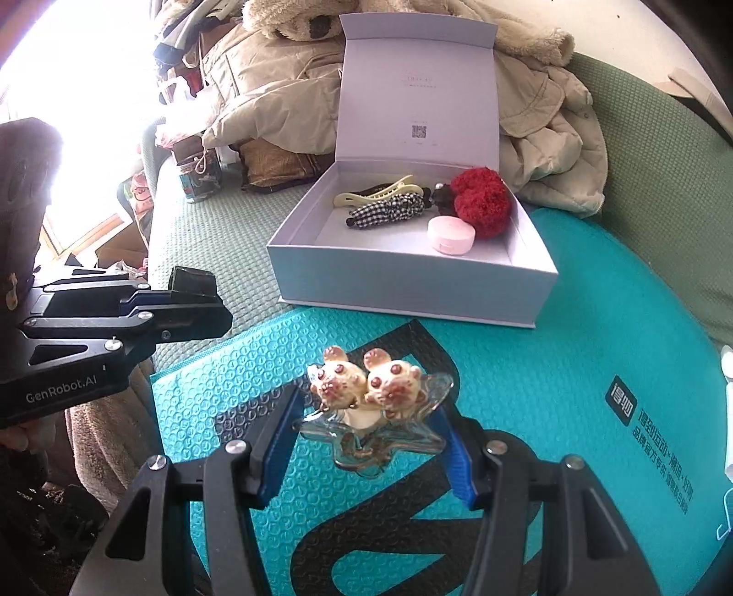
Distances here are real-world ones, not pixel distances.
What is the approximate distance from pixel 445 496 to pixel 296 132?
442 mm

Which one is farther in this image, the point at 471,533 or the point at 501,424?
the point at 501,424

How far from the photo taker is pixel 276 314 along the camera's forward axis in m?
0.24

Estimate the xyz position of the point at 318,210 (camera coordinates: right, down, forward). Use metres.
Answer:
(-0.052, -0.120, 0.299)

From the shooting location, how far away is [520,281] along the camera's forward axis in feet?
0.59

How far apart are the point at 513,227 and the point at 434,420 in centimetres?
25.0

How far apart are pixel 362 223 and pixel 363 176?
10.3 cm

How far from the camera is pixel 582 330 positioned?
0.21 metres

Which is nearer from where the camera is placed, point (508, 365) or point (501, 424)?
point (501, 424)

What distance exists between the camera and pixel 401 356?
206 mm

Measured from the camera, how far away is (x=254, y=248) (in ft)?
1.00

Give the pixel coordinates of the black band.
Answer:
[374, 190]

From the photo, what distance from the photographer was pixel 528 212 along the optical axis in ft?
1.15

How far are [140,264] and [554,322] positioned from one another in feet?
3.29

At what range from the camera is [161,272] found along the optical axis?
29.4cm

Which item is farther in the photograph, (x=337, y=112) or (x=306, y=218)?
(x=337, y=112)

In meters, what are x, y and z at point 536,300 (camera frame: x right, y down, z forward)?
(0.135, -0.012, 0.190)

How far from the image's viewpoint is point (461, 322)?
22.3 centimetres
